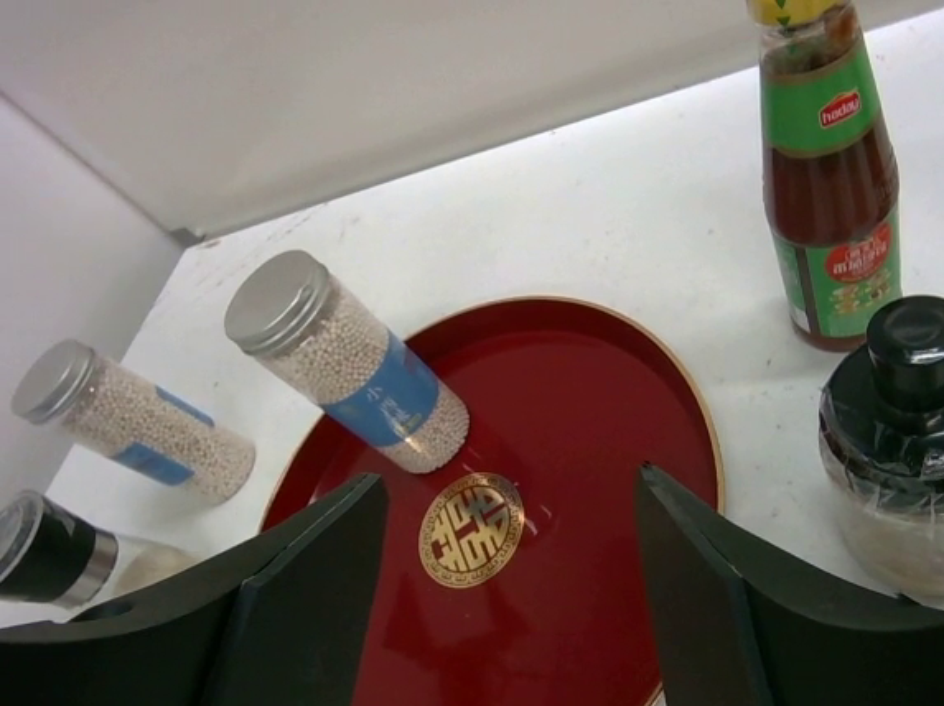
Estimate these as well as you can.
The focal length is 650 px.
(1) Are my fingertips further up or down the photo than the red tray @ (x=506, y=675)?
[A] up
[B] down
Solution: A
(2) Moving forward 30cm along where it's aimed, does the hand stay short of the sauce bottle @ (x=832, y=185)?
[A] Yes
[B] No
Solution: B
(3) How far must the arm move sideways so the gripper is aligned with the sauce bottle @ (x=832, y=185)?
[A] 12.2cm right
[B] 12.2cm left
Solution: A
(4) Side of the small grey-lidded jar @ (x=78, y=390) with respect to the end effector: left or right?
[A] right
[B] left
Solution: B
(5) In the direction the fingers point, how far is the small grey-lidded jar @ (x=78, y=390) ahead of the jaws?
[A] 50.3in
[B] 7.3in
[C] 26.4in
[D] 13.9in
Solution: B
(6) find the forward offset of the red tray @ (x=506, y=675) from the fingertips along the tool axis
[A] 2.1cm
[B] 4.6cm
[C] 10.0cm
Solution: A
